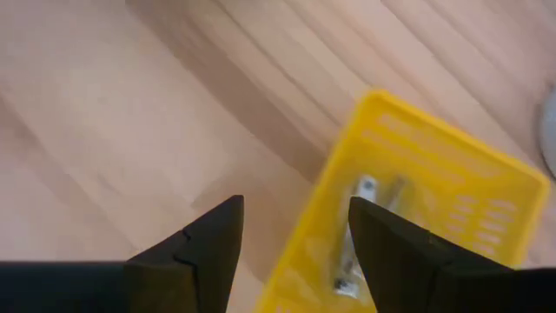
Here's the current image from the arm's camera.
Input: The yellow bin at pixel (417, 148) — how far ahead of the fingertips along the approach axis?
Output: Approx. 7.3 centimetres.
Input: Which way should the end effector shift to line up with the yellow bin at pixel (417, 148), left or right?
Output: Right.
